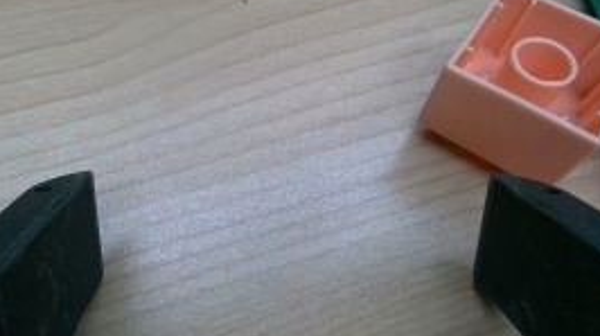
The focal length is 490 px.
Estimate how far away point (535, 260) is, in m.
0.074
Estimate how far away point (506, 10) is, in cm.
10.9
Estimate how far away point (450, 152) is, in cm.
11.7
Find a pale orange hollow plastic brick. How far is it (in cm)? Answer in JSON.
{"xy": [524, 100], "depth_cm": 9.3}
